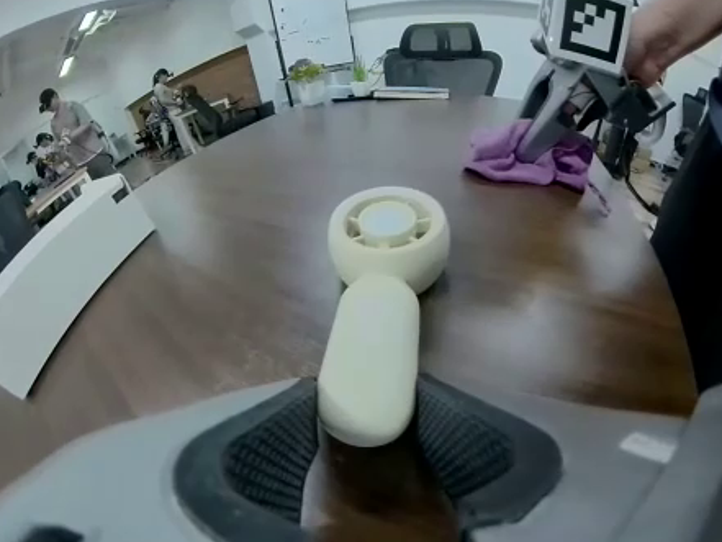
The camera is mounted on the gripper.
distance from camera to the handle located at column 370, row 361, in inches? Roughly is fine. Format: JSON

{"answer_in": 4}

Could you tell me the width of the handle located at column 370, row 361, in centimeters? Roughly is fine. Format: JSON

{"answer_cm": 4}

